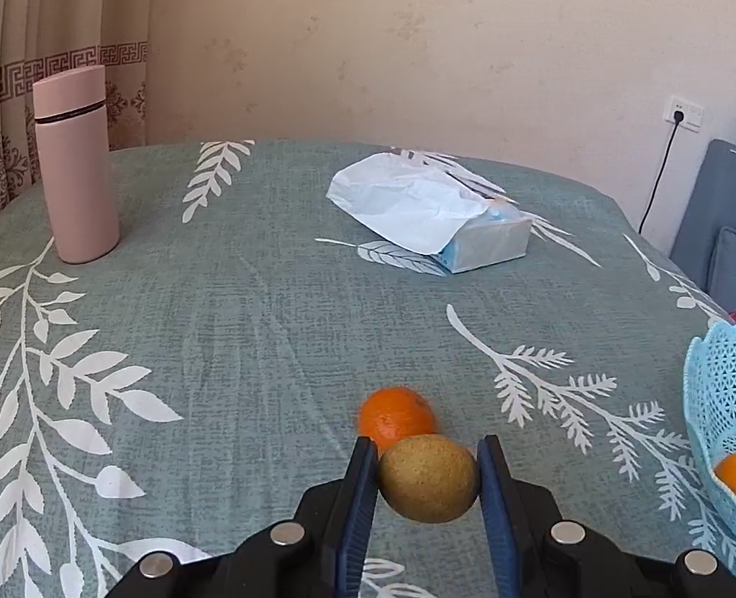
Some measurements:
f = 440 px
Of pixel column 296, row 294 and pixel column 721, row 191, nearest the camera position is pixel column 296, row 294.
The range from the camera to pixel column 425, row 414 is 20 cm.
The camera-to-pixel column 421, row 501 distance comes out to 11 cm.
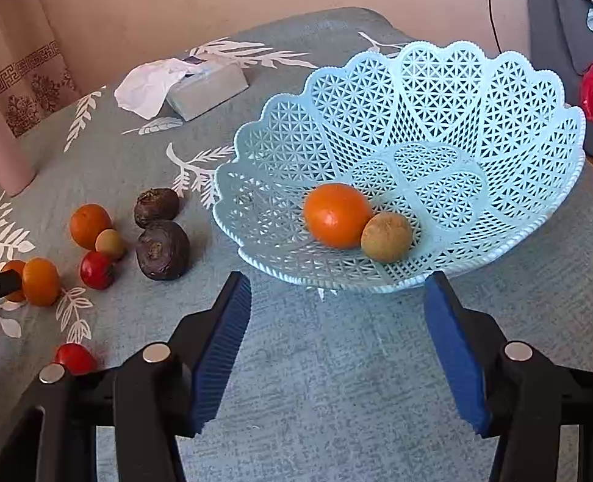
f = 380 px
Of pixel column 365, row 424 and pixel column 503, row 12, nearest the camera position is pixel column 365, row 424.
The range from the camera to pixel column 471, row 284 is 17 cm.
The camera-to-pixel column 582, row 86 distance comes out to 96 cm.
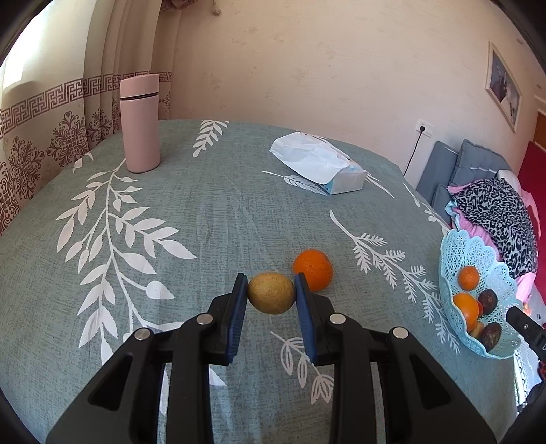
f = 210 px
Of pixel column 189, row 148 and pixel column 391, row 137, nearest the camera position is pixel column 189, row 148.
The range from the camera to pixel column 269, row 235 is 24 cm.
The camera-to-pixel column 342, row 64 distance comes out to 79 cm.
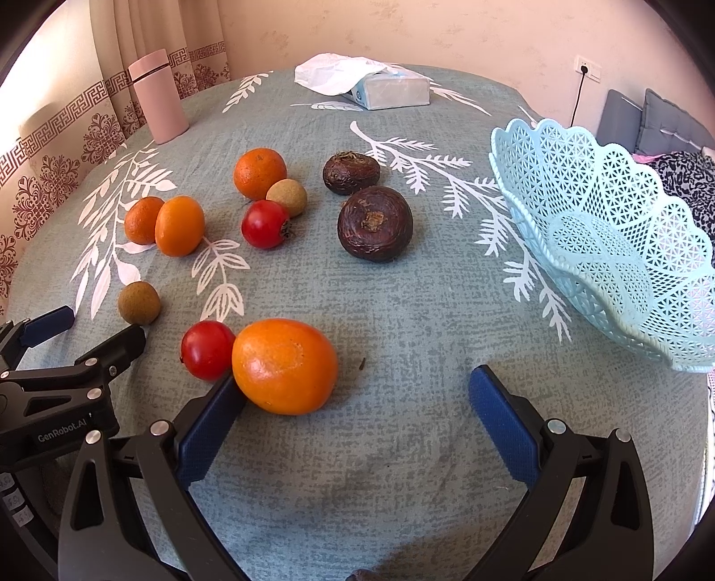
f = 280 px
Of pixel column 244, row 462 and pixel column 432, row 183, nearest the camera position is pixel column 244, row 462.
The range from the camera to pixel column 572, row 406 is 9 cm.
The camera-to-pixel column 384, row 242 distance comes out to 13 cm.
